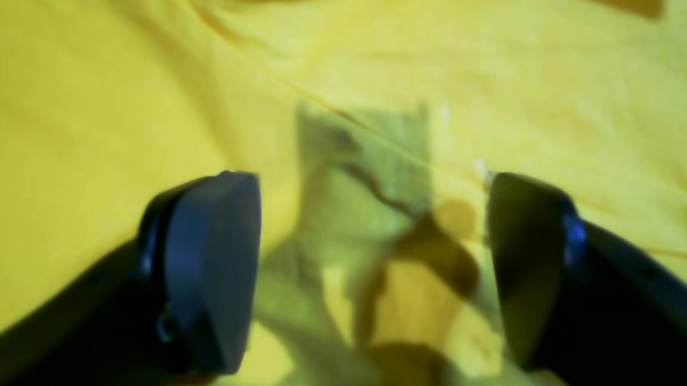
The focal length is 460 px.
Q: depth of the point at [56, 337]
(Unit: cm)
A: 6.3 centimetres, roughly.
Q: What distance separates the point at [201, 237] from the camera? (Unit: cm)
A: It's roughly 8.1 centimetres from the lens.
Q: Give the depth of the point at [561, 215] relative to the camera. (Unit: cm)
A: Maybe 7.8 centimetres.
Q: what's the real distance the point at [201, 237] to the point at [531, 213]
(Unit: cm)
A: That's roughly 6.1 centimetres.
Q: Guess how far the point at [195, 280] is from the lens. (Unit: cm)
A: Close to 7.9 centimetres.
